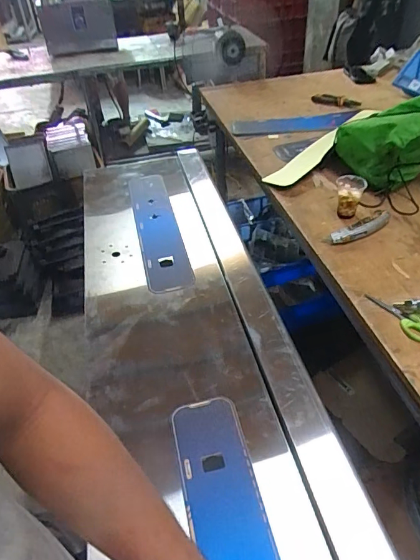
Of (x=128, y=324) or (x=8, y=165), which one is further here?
(x=8, y=165)

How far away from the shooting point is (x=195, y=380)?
70.2 centimetres

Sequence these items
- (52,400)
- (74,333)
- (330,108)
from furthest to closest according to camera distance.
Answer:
(74,333)
(330,108)
(52,400)

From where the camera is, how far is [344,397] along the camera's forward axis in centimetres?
121.4

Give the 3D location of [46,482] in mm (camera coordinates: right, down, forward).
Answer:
(-134, 166, 348)

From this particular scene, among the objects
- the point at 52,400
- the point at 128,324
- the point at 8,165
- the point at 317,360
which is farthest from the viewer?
the point at 8,165

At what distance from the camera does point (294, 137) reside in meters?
1.306

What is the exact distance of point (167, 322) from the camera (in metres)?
0.808

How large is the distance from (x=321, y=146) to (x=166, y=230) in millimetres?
479

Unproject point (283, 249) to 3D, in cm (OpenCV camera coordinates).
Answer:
(29.3, -12.0, 169.3)

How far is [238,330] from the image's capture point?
2.522ft

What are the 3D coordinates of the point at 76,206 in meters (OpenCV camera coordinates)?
(-0.664, -0.367, 2.118)

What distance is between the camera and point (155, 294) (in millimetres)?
868

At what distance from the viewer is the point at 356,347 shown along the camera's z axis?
1273 mm

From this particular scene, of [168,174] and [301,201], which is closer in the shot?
[301,201]

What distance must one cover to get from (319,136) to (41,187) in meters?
1.537

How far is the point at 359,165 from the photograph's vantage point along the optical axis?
1025mm

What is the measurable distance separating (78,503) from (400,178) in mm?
957

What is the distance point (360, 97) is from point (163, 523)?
5.227 ft

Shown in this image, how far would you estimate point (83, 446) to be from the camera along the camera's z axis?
361mm

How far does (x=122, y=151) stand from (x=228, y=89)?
4.108 feet

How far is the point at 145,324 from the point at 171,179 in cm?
54.4

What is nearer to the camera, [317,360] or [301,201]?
[301,201]
